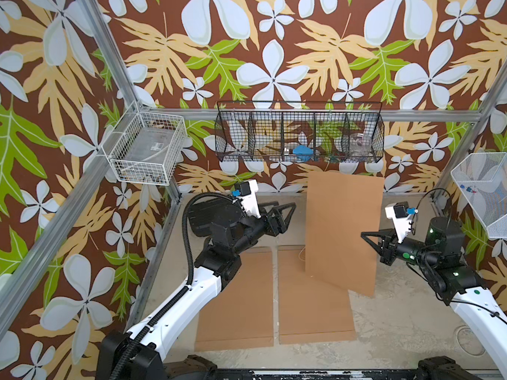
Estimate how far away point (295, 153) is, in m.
0.962
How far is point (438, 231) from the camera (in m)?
0.565
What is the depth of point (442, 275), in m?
0.554
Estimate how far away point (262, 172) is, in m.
1.184
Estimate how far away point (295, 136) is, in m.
1.001
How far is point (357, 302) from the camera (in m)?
0.927
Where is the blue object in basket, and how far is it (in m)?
(303, 153), 0.954 m
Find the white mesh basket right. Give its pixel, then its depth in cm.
(504, 189), 86.6 cm
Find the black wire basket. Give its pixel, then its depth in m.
(307, 132), 1.011 m
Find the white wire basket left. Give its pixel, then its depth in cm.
(156, 138), 92.3 cm
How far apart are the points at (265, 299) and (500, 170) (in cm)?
88.1
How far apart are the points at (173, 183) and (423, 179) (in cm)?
111.2
